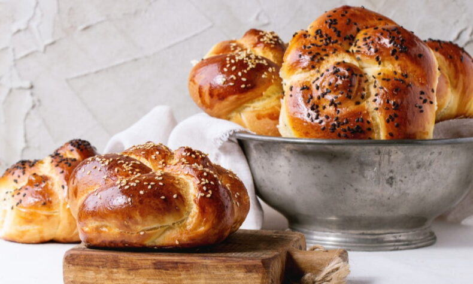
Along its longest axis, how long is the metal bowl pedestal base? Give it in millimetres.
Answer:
114mm
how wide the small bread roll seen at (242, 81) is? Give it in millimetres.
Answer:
80mm
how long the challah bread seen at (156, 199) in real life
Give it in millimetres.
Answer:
118mm
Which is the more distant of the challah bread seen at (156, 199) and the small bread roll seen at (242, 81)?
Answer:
The small bread roll
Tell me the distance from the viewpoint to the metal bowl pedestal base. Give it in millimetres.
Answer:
680mm
